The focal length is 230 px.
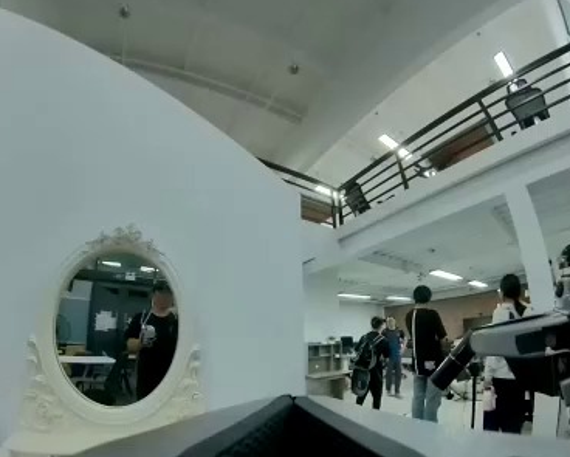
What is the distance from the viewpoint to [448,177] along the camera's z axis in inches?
92.26

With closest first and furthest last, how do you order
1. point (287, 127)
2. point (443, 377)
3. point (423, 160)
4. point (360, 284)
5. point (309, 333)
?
point (443, 377) < point (423, 160) < point (309, 333) < point (360, 284) < point (287, 127)

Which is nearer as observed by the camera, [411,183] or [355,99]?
[411,183]

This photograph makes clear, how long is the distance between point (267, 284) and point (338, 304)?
363.0 centimetres

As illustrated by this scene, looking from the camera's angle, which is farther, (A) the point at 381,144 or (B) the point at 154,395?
(A) the point at 381,144

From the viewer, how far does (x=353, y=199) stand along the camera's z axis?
3.833 metres

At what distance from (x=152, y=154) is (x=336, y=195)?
132.55 inches

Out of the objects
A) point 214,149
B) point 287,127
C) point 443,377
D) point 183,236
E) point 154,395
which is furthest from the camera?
point 287,127

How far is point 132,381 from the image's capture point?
630 mm

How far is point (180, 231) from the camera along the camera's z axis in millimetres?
950

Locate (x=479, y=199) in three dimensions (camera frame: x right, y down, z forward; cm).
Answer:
(197.0, -39.8, 203.7)

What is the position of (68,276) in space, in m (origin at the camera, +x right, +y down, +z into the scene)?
(-0.745, 0.123, 0.627)

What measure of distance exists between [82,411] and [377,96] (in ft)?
16.048

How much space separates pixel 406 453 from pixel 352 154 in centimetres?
590.1

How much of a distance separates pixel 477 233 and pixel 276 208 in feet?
11.037

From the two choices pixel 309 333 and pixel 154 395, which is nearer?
pixel 154 395

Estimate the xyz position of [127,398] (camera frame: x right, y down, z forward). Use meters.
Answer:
(-0.575, 0.574, 0.591)

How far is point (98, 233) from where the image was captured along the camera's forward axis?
739 mm

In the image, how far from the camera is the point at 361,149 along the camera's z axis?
5333 millimetres

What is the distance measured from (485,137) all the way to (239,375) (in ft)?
11.224

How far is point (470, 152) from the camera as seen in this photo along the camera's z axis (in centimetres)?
252.9

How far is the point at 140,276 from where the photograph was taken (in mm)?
802

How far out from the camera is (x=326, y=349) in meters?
3.612
